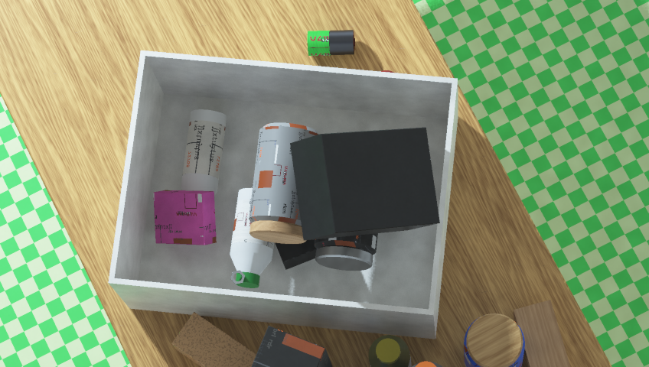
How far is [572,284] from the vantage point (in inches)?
134.23

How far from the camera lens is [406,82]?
8.606 feet

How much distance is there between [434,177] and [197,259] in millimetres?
329

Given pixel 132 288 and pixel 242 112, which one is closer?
pixel 132 288

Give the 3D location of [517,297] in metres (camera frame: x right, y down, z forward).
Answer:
(0.249, 0.147, 2.707)

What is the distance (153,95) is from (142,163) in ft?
0.308

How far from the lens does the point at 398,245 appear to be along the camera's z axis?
2730 millimetres

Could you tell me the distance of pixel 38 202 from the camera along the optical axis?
350.2 cm

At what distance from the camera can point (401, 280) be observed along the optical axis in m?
2.719

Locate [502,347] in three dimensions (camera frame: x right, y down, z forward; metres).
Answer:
(0.217, 0.200, 2.561)

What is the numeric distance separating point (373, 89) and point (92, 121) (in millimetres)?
395

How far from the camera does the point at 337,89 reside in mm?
2688

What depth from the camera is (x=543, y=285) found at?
2.708m

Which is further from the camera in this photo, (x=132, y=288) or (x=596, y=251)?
(x=596, y=251)

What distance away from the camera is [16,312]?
3458 millimetres

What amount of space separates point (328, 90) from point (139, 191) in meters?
0.275

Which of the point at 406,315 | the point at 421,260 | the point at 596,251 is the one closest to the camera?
the point at 406,315
